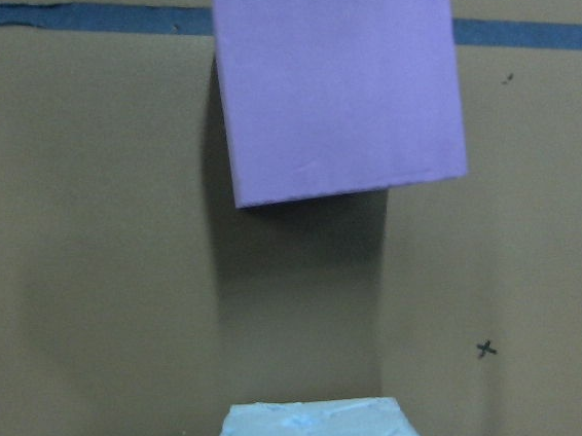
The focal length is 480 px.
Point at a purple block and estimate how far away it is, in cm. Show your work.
Location: (337, 74)
Endpoints: (222, 96), (456, 71)
Size in the image = sqrt((456 - 222)^2 + (96 - 71)^2) = 235 px
True size ≈ 6.1 cm
Depth = focal length * true size / size in the image = 480 * 6.1 / 235 = 12.5 cm
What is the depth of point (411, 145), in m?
0.123
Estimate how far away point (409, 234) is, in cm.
18.5
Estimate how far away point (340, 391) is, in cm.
18.5
